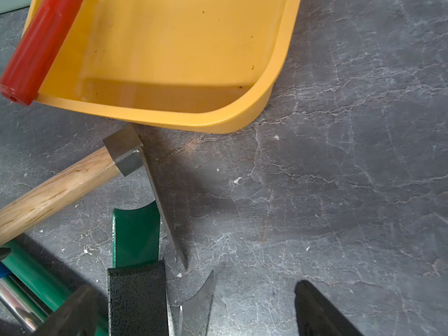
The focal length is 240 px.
What is the remaining forward travel for the fingers to reach the wooden handle at pixel <94, 170>?
11.8 centimeters
Relative to my fingertips, how far to the side is the wooden handle at pixel <94, 170>?
left by 8.6 centimeters
